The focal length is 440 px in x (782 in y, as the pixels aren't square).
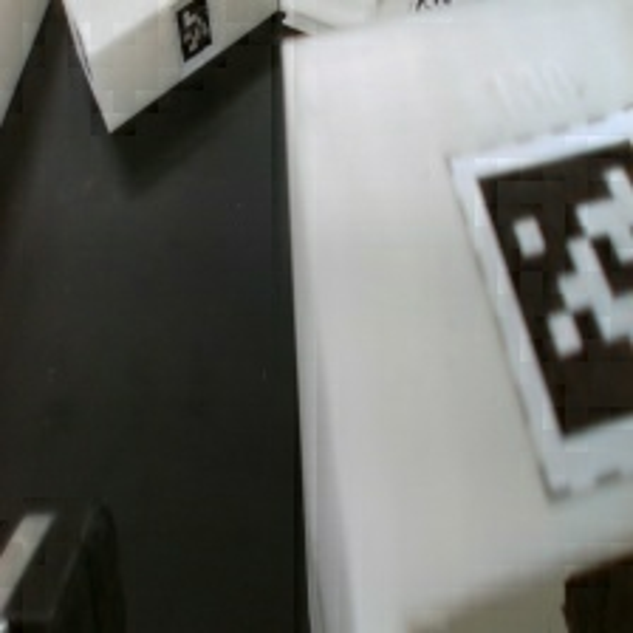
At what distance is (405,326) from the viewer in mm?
45

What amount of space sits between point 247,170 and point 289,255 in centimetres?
4.5

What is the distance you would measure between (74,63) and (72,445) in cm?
16.4

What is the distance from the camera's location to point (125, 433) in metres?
0.20

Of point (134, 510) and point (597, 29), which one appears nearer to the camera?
point (597, 29)

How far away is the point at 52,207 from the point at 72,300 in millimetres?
44

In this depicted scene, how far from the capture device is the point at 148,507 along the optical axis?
7.22 inches

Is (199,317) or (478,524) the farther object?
(199,317)

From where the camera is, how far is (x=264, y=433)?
19.5 cm

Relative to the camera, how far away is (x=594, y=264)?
48 mm

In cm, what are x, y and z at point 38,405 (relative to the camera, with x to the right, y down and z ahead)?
(-12.7, 2.4, 20.1)

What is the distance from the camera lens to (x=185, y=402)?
20.1 cm

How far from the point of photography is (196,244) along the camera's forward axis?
23.4 centimetres

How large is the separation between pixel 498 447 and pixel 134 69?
10.58 inches

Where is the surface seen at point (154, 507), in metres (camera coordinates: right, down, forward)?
(-0.068, 0.045, 0.183)

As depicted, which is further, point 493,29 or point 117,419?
point 117,419

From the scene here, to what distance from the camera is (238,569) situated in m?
0.17

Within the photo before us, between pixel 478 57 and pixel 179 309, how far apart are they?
0.18 metres

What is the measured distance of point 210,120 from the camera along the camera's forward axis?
0.27 meters

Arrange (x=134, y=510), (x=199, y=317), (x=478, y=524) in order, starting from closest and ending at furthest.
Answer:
(x=478, y=524)
(x=134, y=510)
(x=199, y=317)

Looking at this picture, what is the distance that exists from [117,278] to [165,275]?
2.4 centimetres

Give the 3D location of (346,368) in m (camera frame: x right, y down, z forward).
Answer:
(0.002, 0.003, 0.043)

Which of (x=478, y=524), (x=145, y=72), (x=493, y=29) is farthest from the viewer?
(x=145, y=72)
